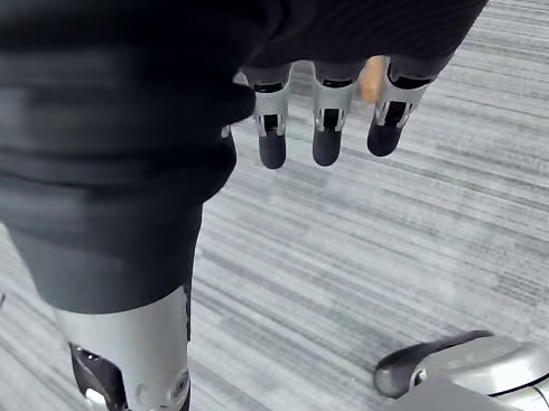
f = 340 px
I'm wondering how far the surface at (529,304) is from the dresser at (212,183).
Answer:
The camera can't see the dresser from here.
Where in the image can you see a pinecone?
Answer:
I don't see the pinecone anywhere in the frame.
